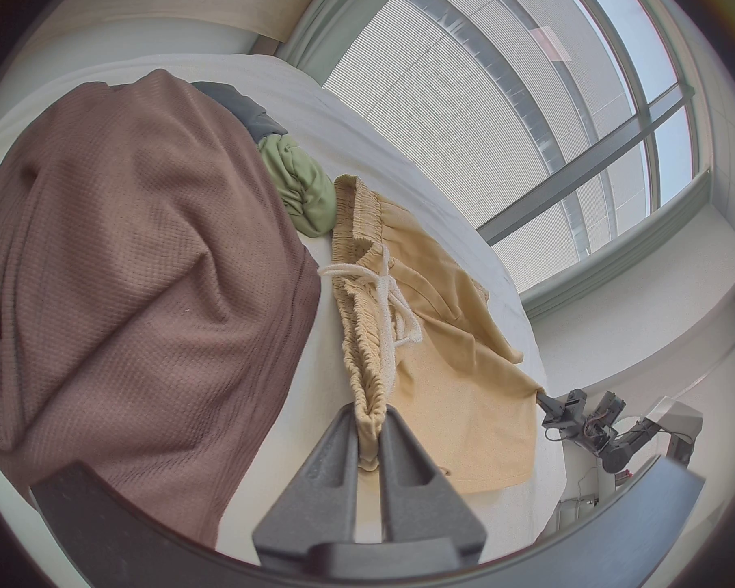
The actual distance between point column 377, row 342 and point column 243, row 122 is close to 24 cm.
The depth of point column 245, row 197 is 14 cm.
The camera is separated from point column 475, row 237 by 104 cm.
In camera coordinates, point column 483, row 167 has a depth of 107 cm.
Point column 471, row 222 sits deeper in the scene than point column 297, row 411, by 124 cm.
